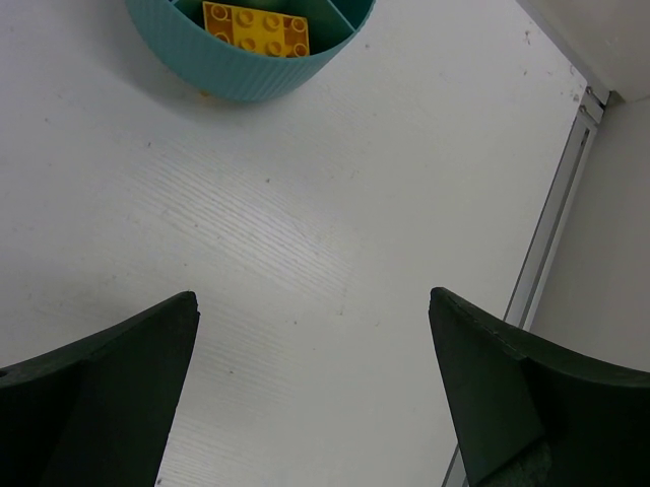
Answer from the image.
Q1. Work out whether the yellow brick at (254, 27) or point (579, 347) is the more distant one.
Options: the yellow brick at (254, 27) | point (579, 347)
A1. point (579, 347)

Q2. which of point (455, 309) and point (284, 453) does the camera see from farther away
Options: point (455, 309) | point (284, 453)
A2. point (284, 453)

Q3. Point (196, 234) — depth?
Options: 13.9 cm | 28.9 cm
A3. 28.9 cm

Q4. How far is point (287, 232) from me, looking through this camera?
Options: 31.8 cm | 65.7 cm
A4. 31.8 cm

Q5. What's the depth of point (270, 383) in this frame?
Options: 22.1 cm | 43.9 cm | 31.1 cm | 15.7 cm
A5. 31.1 cm

